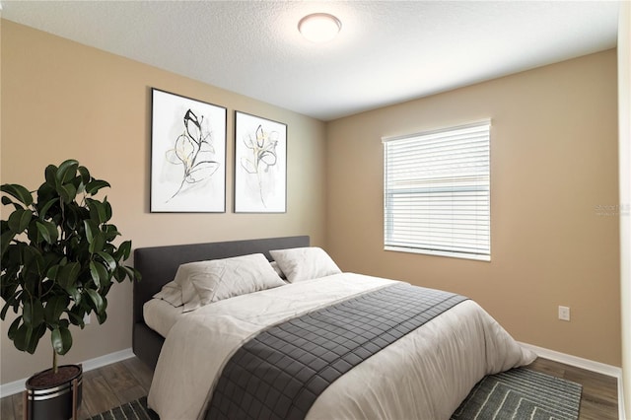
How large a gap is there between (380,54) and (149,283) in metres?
2.72

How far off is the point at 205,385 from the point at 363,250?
2.80 meters

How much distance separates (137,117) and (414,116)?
112 inches

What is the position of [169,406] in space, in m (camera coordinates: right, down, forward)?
(-0.80, 1.07, 1.69)

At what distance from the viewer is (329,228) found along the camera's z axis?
14.8 feet

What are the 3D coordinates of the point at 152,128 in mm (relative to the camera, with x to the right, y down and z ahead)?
(-1458, -727, 2766)

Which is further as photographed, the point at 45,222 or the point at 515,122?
the point at 515,122

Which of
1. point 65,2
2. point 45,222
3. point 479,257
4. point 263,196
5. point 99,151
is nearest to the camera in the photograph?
point 45,222

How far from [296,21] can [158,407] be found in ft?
8.51

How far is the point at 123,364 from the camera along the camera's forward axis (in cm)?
257

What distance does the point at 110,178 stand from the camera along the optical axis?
2.56 metres

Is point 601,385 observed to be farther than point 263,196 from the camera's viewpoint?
No

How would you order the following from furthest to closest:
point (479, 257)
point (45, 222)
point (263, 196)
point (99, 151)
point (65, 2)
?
point (263, 196), point (479, 257), point (99, 151), point (65, 2), point (45, 222)

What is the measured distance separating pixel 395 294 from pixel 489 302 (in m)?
1.24

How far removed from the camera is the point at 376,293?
2498 millimetres

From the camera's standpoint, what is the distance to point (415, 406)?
148cm

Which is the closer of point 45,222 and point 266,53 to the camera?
point 45,222

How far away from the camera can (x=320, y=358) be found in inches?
56.7

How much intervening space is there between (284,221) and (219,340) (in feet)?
7.61

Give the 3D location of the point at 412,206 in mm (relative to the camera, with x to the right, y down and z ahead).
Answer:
(1150, -41, 3666)

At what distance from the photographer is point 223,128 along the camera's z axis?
3256 millimetres

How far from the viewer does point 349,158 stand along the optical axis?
4.23 m

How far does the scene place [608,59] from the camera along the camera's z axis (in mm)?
2445
